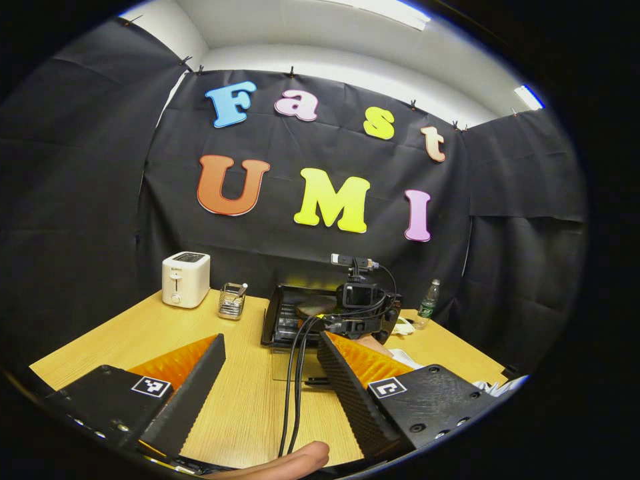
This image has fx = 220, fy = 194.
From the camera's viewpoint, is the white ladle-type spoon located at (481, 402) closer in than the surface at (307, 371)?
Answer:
I can't answer that: there isn't a white ladle-type spoon in the photo.
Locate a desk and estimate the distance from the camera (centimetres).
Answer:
(252, 399), 26 centimeters
